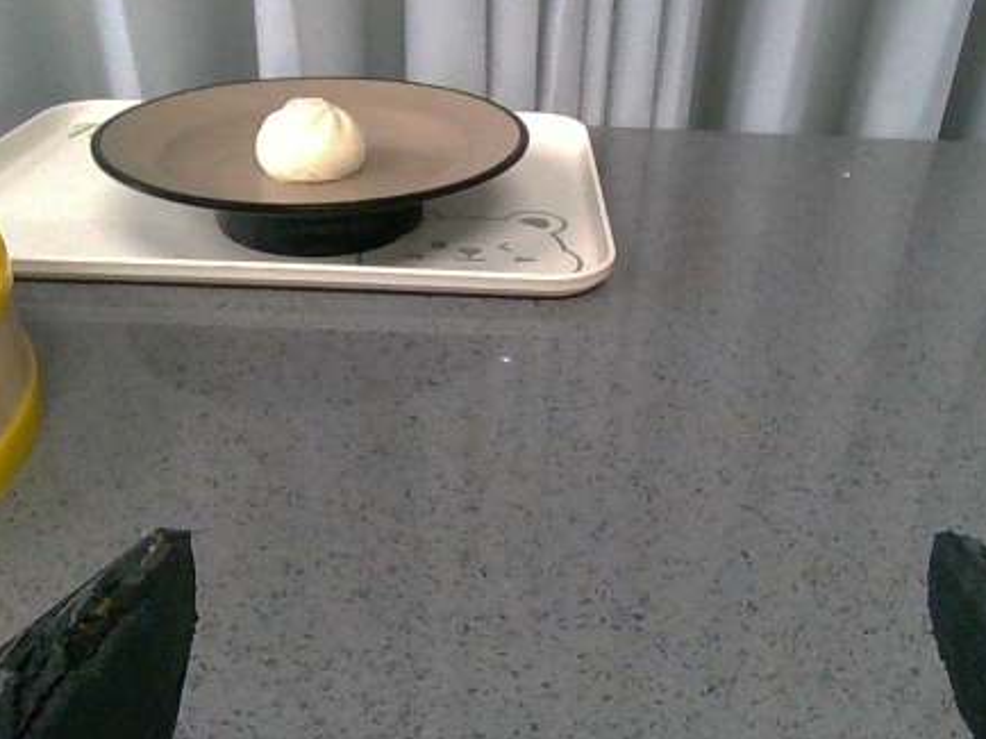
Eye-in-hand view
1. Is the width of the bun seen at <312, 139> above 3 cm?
yes
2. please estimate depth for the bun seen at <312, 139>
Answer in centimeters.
46.5 cm
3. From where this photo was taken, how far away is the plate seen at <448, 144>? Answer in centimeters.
51.9 cm
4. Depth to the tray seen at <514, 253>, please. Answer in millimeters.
467 mm
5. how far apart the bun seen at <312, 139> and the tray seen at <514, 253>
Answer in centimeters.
11.9 cm
